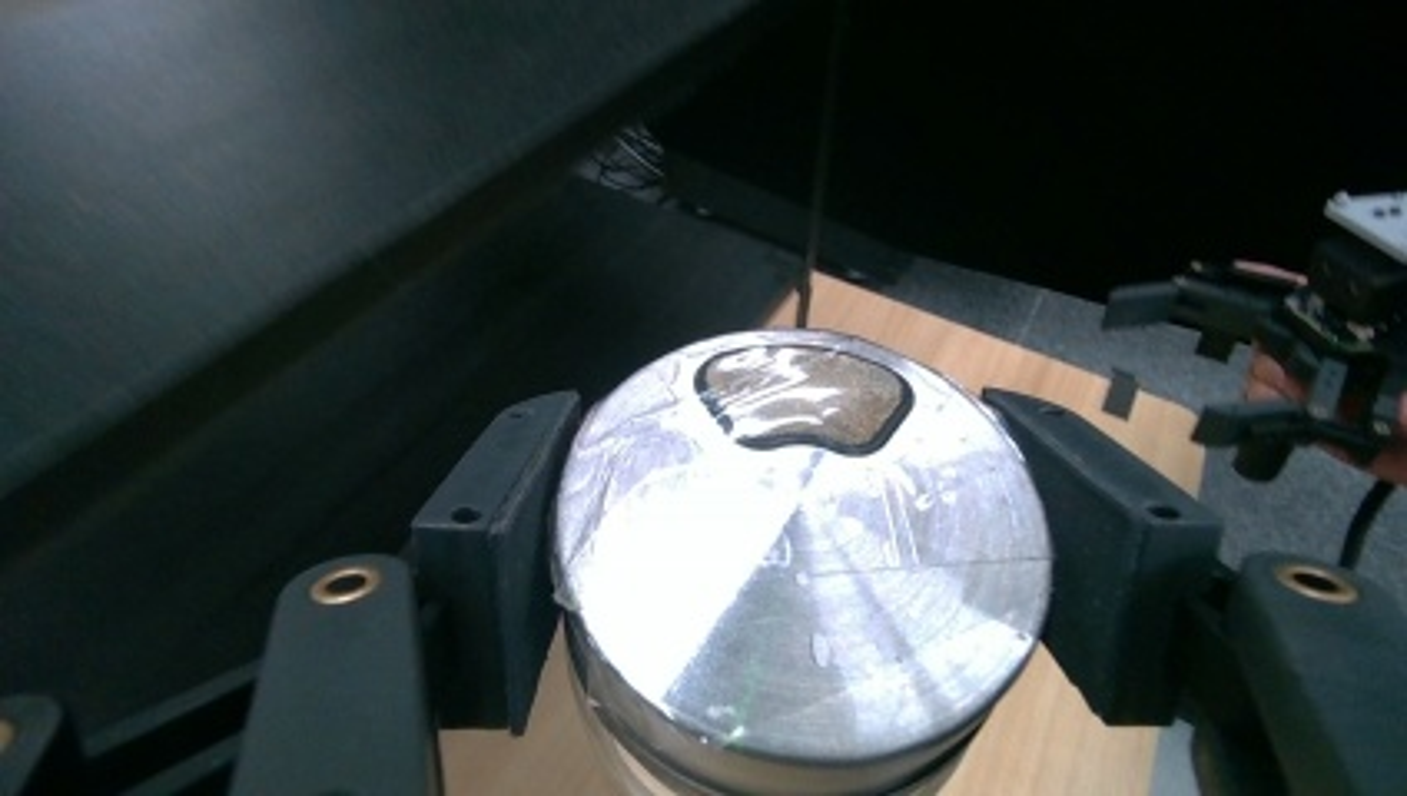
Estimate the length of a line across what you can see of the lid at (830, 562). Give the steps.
Physical span ~ 5.2 cm
Opposite edges: (552, 562), (1050, 562)
Span in the image = 1050 - 552 = 498 px
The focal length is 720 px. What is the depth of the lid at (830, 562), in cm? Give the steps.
Distance from the camera = focal length * physical span / span in the image = 720 * 5.2 / 498 = 7.5 cm
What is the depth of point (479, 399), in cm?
42.0
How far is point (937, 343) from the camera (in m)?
0.751
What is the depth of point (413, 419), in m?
0.409
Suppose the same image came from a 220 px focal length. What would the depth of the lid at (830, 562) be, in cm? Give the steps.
Distance from the camera = focal length * physical span / span in the image = 220 * 5.2 / 498 = 2.3 cm
